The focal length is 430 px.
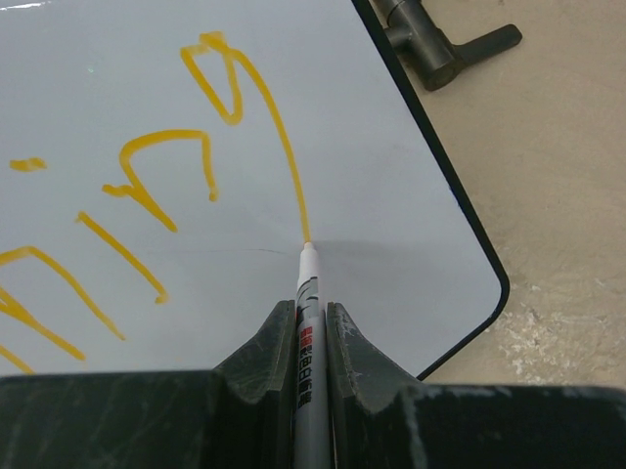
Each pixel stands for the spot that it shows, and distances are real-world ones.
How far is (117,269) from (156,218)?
0.087ft

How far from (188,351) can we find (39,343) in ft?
0.19

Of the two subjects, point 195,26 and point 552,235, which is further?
point 552,235

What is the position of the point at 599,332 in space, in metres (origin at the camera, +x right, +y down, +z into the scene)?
(0.176, 0.061, 0.256)

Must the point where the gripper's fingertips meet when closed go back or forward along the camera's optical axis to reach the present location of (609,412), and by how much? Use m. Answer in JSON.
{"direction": "back", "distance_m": 0.116}

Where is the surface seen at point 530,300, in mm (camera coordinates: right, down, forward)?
(139, 42, 267)

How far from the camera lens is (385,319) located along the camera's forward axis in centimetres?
21.9

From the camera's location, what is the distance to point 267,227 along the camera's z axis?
176mm

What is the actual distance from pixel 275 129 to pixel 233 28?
0.118ft

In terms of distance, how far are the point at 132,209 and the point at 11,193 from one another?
3.8cm

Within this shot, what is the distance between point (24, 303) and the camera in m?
0.16

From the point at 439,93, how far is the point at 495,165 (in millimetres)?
65

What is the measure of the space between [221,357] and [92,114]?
116mm

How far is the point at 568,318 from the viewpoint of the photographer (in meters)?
0.26

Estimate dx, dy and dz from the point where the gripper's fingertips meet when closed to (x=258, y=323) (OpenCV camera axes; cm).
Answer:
(-2.5, 1.3, 4.8)

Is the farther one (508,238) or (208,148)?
(508,238)

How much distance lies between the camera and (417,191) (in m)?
0.19

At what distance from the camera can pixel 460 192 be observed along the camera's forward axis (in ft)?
0.64

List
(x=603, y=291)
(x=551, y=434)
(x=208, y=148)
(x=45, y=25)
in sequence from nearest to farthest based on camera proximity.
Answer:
(x=551, y=434) < (x=45, y=25) < (x=208, y=148) < (x=603, y=291)

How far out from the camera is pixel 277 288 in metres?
0.19

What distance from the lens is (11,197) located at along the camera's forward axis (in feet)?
0.47

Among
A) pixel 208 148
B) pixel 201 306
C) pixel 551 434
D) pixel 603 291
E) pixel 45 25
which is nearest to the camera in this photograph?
pixel 551 434

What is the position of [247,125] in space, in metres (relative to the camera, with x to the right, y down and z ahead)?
(-0.023, -0.039, 0.154)

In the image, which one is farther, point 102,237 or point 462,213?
point 462,213

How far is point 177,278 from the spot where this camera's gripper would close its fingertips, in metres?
0.06

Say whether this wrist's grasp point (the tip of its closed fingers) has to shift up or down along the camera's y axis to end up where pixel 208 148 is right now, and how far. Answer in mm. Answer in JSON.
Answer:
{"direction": "up", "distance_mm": 59}

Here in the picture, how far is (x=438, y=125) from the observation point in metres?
0.30
